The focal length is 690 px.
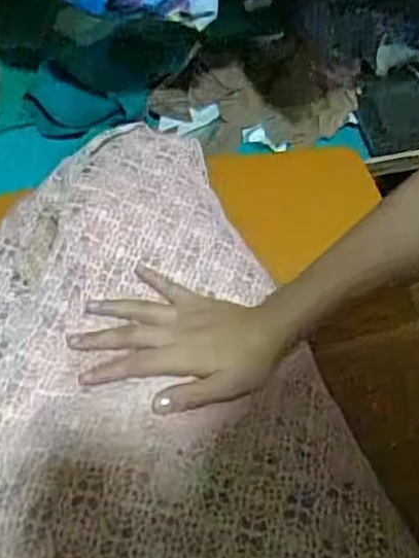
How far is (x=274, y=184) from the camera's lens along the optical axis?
2.628 ft

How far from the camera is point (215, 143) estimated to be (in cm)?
88.9

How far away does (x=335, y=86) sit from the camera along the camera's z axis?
882 millimetres

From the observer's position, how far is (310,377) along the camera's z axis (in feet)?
1.74

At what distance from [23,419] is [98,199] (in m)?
0.19

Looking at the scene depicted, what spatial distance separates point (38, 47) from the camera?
36.14 inches

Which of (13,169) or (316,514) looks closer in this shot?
(316,514)

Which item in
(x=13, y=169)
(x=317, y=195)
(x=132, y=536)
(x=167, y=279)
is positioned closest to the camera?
(x=132, y=536)

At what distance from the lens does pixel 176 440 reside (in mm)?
490

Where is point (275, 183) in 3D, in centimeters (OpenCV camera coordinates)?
(7.7, -11.2, 80.1)

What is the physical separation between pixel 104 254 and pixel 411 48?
562 millimetres

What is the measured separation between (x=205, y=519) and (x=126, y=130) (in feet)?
1.18

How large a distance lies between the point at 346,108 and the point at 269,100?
10.6 cm

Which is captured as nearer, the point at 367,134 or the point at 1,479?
the point at 1,479

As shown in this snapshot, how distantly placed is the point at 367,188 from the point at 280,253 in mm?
134

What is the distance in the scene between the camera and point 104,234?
0.58 meters

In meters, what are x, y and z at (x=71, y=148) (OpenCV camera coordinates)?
(-0.180, -0.172, 0.912)

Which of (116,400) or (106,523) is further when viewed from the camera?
(116,400)

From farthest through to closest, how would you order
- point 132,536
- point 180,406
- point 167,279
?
point 167,279 → point 180,406 → point 132,536

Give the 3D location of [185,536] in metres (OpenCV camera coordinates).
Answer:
(-0.013, 0.156, 0.451)

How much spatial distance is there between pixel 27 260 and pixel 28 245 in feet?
0.05

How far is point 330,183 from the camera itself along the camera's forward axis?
82.3cm

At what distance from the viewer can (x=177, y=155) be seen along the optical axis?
0.64 metres
